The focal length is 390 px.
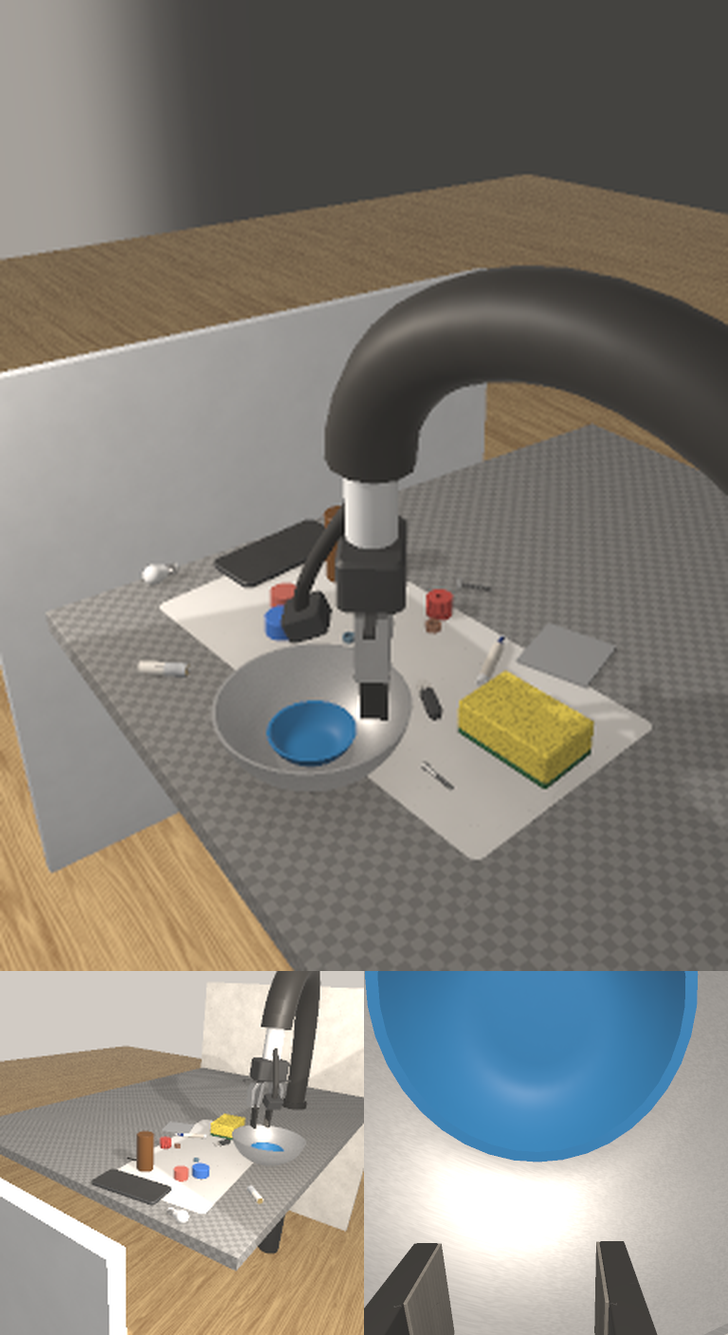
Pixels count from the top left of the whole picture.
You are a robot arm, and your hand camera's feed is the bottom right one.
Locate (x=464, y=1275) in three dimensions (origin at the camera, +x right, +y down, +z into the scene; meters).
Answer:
(-0.024, 0.037, 0.117)

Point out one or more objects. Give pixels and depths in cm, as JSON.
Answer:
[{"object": "bowl", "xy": [680, 1188], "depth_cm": 12.1}]

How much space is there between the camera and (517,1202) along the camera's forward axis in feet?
0.43

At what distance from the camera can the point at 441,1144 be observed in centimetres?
13.2

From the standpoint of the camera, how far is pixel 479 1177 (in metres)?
0.13

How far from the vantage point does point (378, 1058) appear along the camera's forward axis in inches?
4.92

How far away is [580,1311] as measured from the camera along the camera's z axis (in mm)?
110

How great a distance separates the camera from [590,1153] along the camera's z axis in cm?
13.5

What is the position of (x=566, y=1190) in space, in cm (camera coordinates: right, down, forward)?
(0.7, 1.3, 13.3)

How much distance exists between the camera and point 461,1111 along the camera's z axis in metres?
0.11

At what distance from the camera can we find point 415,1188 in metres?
0.12
